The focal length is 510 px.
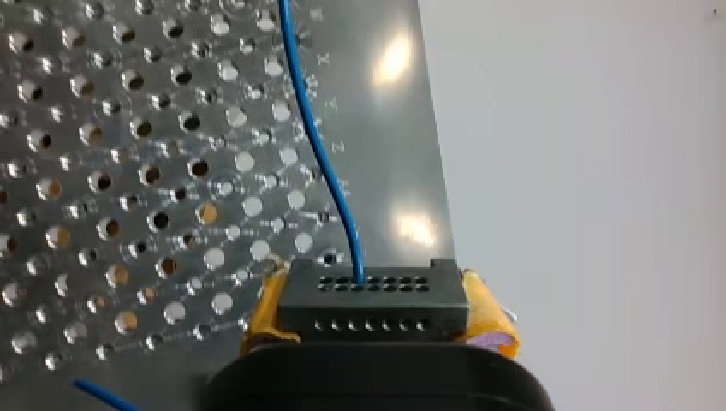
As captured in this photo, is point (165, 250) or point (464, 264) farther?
point (464, 264)

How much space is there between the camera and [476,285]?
128 mm

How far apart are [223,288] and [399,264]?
8.2 cm

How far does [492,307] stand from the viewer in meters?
0.119

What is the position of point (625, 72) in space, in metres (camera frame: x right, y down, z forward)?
(0.146, -0.082, 0.289)

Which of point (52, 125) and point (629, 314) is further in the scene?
point (629, 314)

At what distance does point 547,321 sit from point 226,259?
6.81 inches

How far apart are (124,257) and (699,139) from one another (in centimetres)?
31.5

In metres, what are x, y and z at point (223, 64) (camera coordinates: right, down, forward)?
(-0.063, -0.069, 0.229)

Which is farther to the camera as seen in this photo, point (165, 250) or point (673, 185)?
point (673, 185)

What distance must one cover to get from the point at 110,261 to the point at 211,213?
46mm

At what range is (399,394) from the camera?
2.93 inches

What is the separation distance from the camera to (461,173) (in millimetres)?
268

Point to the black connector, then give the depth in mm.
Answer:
(372, 300), 109 mm

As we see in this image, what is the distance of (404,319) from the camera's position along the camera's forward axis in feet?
0.357

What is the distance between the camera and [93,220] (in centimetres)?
21.8

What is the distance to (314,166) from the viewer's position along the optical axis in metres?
0.237

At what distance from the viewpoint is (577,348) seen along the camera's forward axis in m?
0.288
